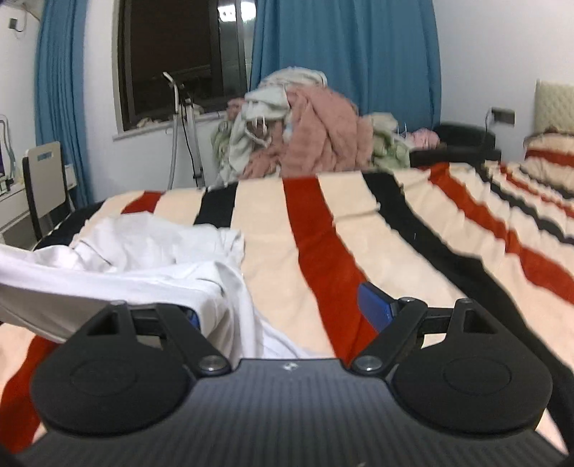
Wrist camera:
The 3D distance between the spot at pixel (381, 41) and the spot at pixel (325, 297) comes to 6.2 feet.
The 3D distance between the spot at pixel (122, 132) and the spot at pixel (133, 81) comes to 1.3 feet.
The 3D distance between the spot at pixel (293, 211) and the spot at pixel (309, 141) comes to 2.2 feet.
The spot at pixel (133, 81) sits 4.8 feet from the camera.
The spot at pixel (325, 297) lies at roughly 1.0 feet from the camera.
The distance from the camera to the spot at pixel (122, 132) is 5.0 feet.
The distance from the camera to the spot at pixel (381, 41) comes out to 4.9 feet.
